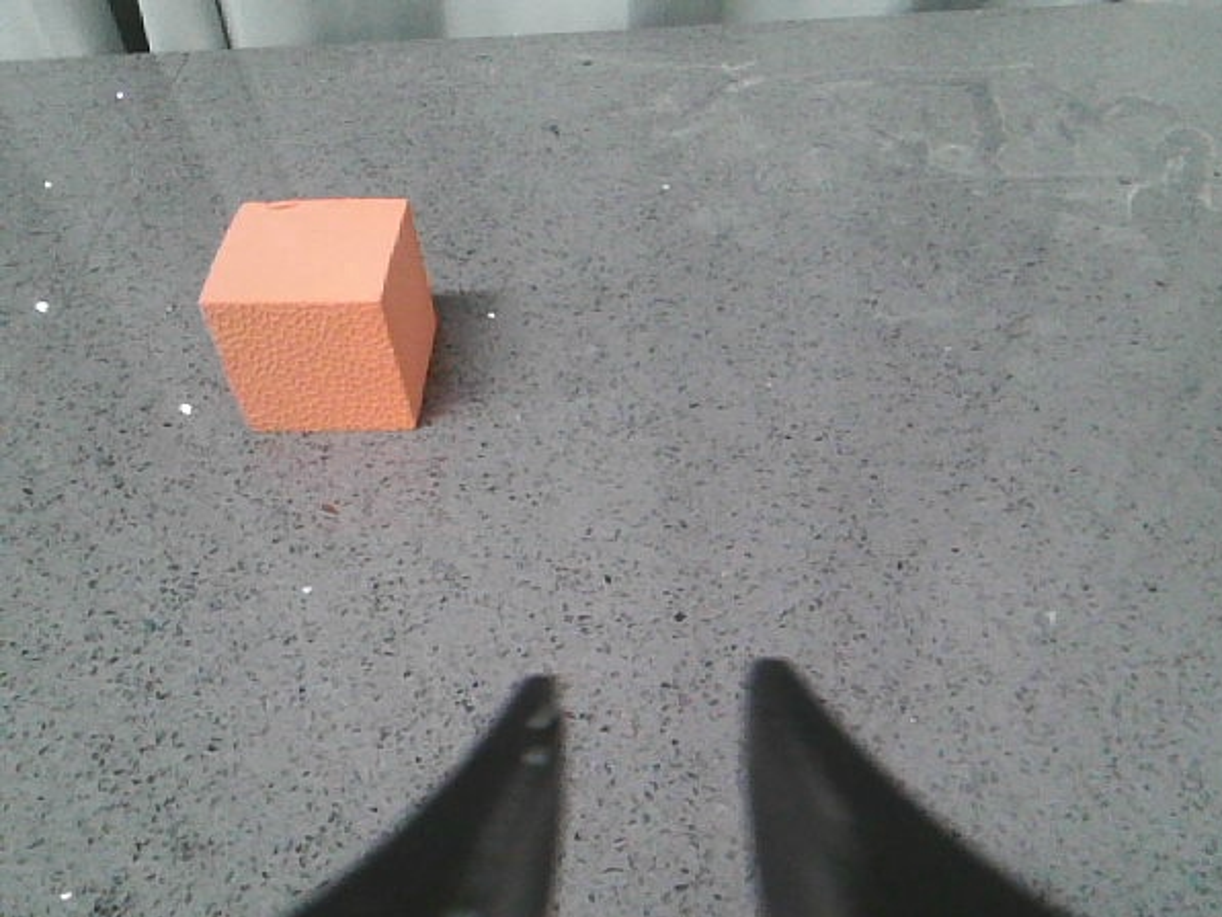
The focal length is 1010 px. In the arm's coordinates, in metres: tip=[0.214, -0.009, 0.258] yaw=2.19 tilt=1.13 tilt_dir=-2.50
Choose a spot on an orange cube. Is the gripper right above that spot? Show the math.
Orange cube: at (316, 302)
Where the gripper would land: below the picture
Error right in the picture ≈ -0.117 m
Error up in the picture ≈ 0.208 m
Picture right, in the arm's axes = (cos(yaw), sin(yaw)) = (cos(2.19), sin(2.19)) = (-0.580, 0.814)
Picture up, in the arm's axes = (-sin(yaw), cos(yaw)) = (-0.814, -0.580)
Move = error right × picture right + error up × picture up = -0.117 × (-0.580, 0.814) + 0.208 × (-0.814, -0.580) = (-0.101, -0.216) m
New position = tip + move = (0.214, -0.009) + (-0.101, -0.216) = (0.113, -0.225) m
Length of the move = √((-0.101)² + (-0.216)²) = 0.238 m
Lined up (within 0.02 m)? 0.238 ≥ 0.02, so no
